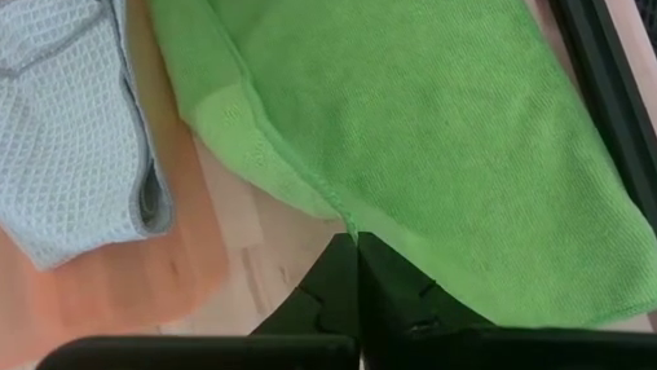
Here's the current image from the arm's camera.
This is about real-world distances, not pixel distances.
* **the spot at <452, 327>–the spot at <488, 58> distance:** 257 mm.
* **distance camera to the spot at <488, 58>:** 279 mm.
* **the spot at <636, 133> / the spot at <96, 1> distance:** 341 mm.
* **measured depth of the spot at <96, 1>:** 257 mm.
